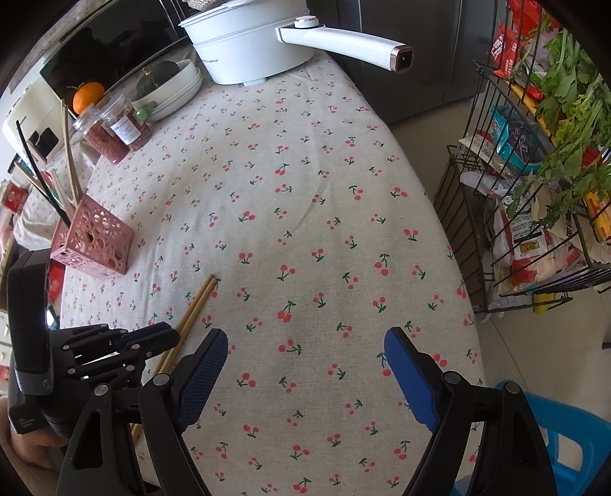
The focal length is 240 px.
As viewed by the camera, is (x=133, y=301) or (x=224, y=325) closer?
(x=224, y=325)

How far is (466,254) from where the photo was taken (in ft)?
1.054

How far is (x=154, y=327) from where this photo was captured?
0.570 feet

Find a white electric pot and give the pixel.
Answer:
[252,42]

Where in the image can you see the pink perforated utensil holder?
[94, 242]

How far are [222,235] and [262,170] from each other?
8.6 centimetres

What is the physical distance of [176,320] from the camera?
0.202 metres

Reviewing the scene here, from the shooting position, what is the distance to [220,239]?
8.78 inches

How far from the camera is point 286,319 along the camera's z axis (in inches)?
7.27

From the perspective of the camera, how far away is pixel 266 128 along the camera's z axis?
27.1cm

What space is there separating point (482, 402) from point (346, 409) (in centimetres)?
11.5

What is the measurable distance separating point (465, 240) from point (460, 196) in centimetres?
7.5

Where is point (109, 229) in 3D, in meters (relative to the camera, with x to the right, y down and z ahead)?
(-0.242, -0.047, 0.210)

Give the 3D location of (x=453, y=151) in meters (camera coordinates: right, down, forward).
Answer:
(0.264, -0.213, 0.328)

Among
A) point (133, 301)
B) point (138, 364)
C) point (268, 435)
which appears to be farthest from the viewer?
point (133, 301)

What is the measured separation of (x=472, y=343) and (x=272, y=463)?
192 millimetres

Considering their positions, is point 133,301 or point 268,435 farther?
point 133,301

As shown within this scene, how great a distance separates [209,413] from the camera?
0.541 feet

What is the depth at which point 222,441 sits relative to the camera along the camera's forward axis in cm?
15.5
